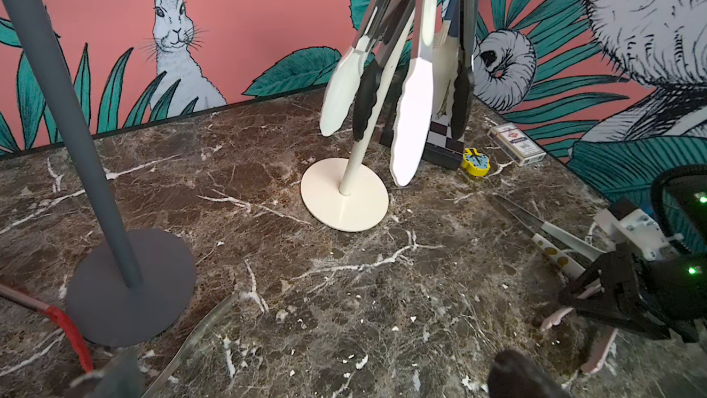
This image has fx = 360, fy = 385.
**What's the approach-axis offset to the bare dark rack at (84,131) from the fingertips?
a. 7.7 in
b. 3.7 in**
a

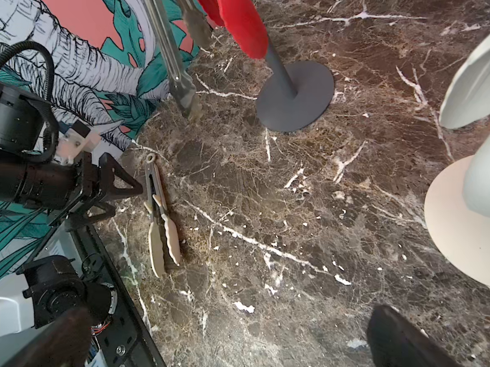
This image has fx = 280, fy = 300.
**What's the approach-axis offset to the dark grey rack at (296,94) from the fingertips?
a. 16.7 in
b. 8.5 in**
a

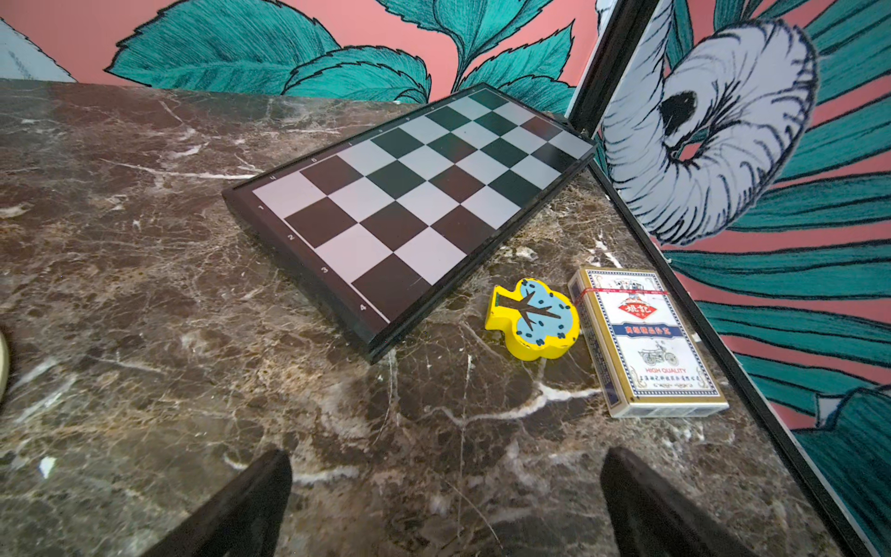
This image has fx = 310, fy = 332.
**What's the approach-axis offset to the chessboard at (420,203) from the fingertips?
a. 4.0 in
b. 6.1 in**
b

